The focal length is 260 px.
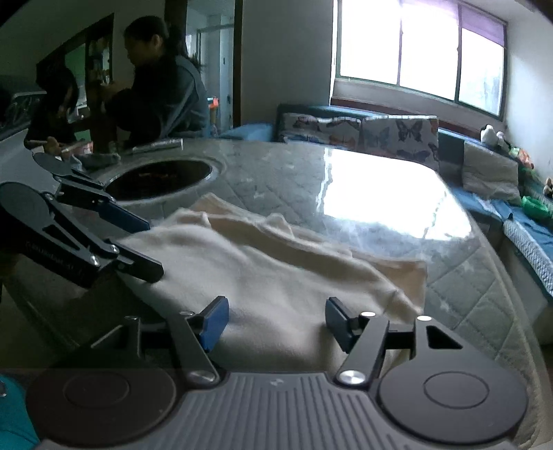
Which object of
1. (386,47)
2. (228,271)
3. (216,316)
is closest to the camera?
(216,316)

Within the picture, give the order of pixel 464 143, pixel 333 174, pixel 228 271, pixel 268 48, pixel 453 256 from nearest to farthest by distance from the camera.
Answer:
pixel 228 271, pixel 453 256, pixel 333 174, pixel 464 143, pixel 268 48

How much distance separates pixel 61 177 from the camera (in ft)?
0.507

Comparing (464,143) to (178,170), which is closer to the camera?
(178,170)

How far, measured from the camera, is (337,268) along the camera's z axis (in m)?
0.203

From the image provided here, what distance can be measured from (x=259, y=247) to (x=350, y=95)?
250.2 centimetres

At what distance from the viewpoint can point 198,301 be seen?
6.50 inches

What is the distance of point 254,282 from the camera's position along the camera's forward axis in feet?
0.623

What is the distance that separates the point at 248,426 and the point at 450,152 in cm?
214.7

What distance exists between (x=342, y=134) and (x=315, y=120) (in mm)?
215

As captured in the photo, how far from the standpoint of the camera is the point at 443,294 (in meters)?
0.205

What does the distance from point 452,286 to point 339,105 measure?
2.170 meters

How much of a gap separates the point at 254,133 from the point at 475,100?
244.9 cm

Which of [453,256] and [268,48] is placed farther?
[268,48]

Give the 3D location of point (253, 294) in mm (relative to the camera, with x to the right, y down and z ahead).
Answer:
(-16, 37, 177)

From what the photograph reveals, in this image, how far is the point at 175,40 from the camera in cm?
68.1

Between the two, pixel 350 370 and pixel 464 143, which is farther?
pixel 464 143

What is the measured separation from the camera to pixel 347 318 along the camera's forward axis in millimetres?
108

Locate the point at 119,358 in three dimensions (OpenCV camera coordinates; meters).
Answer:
(-0.043, 0.032, 0.055)

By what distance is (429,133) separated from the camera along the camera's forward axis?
1.502 m

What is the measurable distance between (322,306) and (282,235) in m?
0.087

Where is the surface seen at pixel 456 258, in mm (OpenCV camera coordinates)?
(214, 21, 252)

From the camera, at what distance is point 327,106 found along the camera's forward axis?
1809 mm
